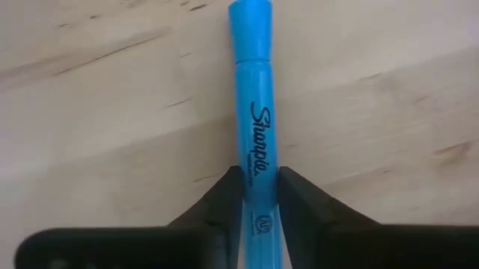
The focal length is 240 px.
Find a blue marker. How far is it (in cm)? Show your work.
Location: (250, 11)
Endpoints: (237, 135), (274, 133)
Apparent span = √((274 - 237)² + (135 - 133)²) = 37 px
Physical span ≈ 1.5 cm
Depth = focal length · physical span / apparent span = 240 · 1.5 / 37 = 9.7 cm
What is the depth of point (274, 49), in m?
0.110
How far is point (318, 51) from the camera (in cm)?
11.1
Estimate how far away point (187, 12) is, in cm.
10.5
